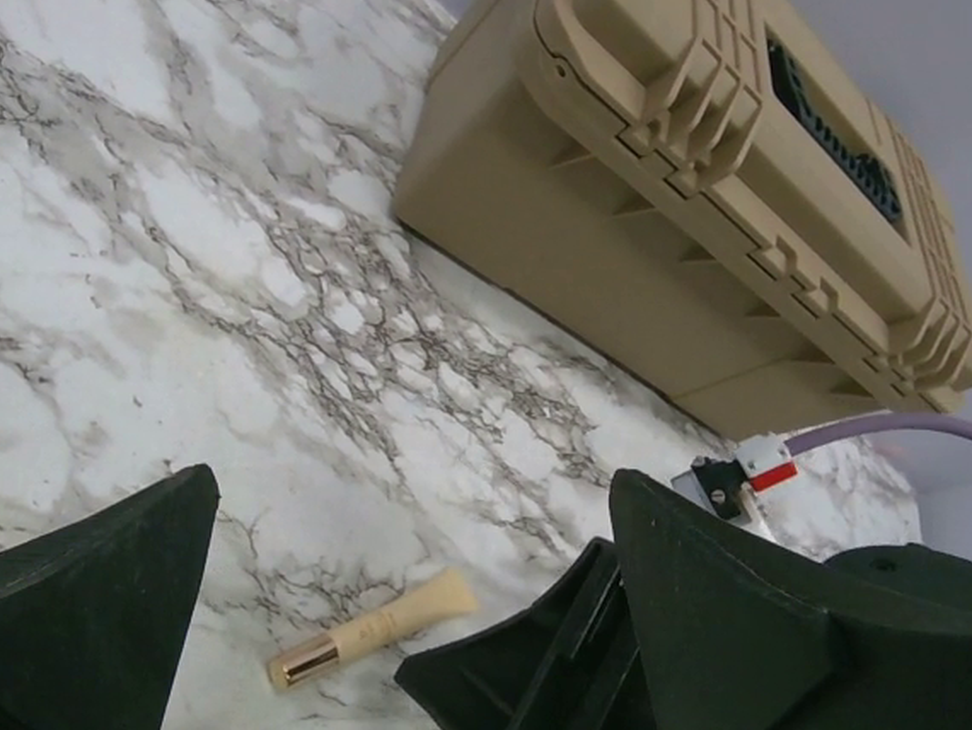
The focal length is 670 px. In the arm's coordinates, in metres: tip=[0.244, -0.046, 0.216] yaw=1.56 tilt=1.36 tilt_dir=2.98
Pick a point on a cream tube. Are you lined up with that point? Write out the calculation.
Cream tube: at (445, 597)
Spot straight below the gripper: (157, 597)
Offset right in the image ≈ 0.154 m
Offset up in the image ≈ 0.013 m
Image right, in the arm's axes = (cos(yaw), sin(yaw)) = (cos(1.56), sin(1.56)) = (0.011, 1.000)
Image up, in the arm's axes = (-sin(yaw), cos(yaw)) = (-1.000, 0.011)
Move = offset right × image right + offset up × image up = 0.154 × (0.011, 1.000) + 0.013 × (-1.000, 0.011) = (-0.011, 0.154) m
New position = tip + move = (0.244, -0.046) + (-0.011, 0.154) = (0.233, 0.108) m
Distance to move = √((-0.011)² + 0.154²) = 0.154 m
Lined up (within 0.02 m)? 0.154 ≥ 0.02, so no
